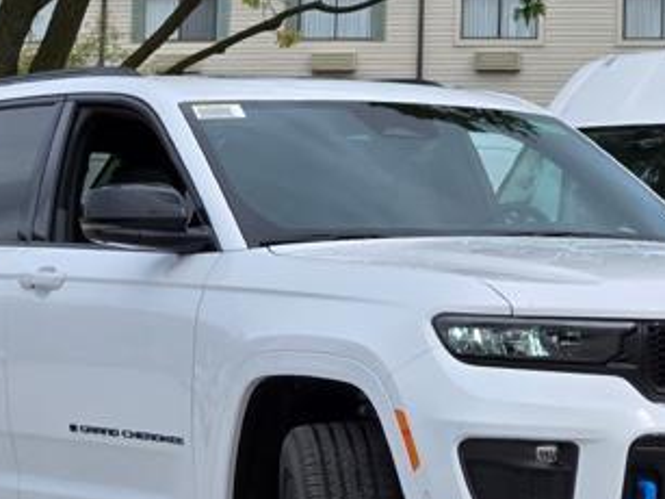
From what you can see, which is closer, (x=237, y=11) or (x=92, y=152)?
(x=92, y=152)

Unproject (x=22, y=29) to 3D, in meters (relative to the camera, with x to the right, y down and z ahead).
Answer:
(-2.47, -1.75, 25.36)

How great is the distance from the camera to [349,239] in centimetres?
914

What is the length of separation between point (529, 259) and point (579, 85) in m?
10.0

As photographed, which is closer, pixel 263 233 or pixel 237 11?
pixel 263 233

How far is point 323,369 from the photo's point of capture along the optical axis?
8.46 meters

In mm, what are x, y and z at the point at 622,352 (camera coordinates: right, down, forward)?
(743, 263, 8103)

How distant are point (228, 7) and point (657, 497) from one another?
57.5 metres

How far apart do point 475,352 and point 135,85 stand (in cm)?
218

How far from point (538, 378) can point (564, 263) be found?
0.64m

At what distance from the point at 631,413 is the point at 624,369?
0.13 m

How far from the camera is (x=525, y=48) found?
63.6m

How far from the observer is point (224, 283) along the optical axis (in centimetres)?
899

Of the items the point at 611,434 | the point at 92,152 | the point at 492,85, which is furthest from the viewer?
the point at 492,85

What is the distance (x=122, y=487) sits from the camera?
9.47 meters

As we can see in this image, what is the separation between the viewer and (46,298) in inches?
387

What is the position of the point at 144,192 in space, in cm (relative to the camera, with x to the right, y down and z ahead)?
(-54, -16, 909)

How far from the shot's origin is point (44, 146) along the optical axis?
33.6 ft

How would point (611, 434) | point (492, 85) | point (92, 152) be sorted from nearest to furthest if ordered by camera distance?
point (611, 434) < point (92, 152) < point (492, 85)

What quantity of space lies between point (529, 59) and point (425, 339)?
55.8m

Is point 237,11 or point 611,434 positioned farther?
point 237,11

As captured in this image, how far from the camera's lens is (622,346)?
810cm

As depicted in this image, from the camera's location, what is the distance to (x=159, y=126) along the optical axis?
31.7 feet
